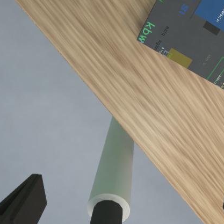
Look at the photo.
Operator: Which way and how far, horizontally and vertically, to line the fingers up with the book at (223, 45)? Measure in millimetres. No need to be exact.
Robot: About 122mm to the right and 40mm up.
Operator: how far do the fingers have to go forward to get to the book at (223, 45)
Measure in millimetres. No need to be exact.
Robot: Roughly 251mm.
